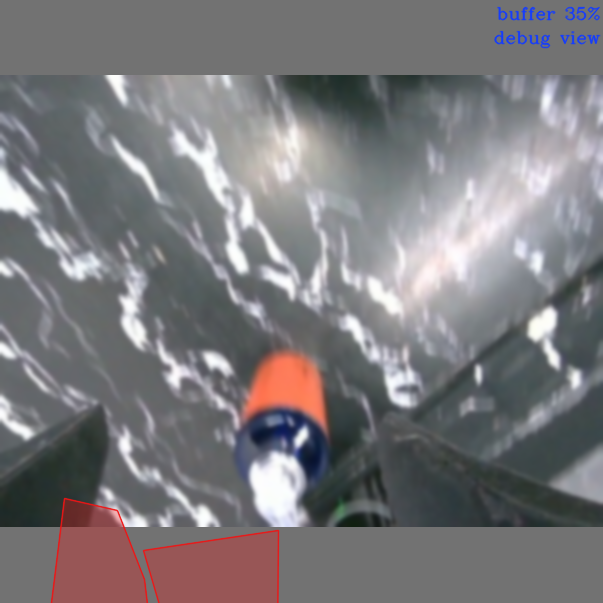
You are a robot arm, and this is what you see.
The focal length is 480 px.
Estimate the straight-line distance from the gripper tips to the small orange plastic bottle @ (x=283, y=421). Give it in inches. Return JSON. {"estimate_in": 4.9}
